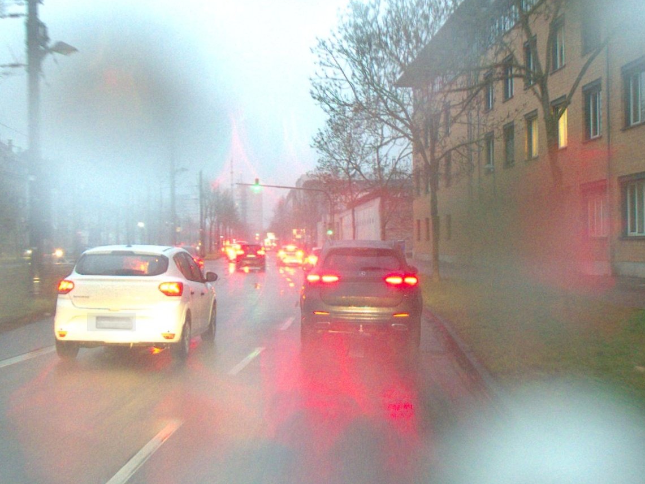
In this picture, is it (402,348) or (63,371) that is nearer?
(63,371)

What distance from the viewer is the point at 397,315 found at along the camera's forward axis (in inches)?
511

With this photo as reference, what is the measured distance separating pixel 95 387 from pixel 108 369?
10.1 inches

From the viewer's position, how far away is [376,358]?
13.1 m

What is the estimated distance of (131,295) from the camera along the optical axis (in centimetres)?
1116

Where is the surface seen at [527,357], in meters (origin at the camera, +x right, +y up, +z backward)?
(2.56, -1.37, -11.38)

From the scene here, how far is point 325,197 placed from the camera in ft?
43.0

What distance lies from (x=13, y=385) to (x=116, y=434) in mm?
1366

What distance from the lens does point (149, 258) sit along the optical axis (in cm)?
1133

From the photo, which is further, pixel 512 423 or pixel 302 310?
pixel 302 310

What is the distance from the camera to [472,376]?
42.1 feet

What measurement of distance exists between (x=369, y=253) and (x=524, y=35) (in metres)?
6.79

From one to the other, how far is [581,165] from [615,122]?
3.65 meters

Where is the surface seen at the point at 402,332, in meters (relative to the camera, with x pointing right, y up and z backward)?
(1.14, -1.23, -13.07)

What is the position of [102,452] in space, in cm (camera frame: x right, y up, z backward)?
(-265, -241, -1096)

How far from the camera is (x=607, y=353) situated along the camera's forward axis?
11378 mm

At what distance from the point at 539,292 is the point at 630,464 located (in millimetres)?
17108

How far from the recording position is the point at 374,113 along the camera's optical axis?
1188 inches

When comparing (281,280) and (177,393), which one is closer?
(177,393)

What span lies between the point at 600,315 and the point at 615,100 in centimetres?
1764

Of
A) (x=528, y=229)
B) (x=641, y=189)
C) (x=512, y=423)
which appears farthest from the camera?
(x=528, y=229)

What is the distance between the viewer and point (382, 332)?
42.9 feet

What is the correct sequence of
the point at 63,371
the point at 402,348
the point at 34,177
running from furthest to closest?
the point at 34,177 → the point at 402,348 → the point at 63,371
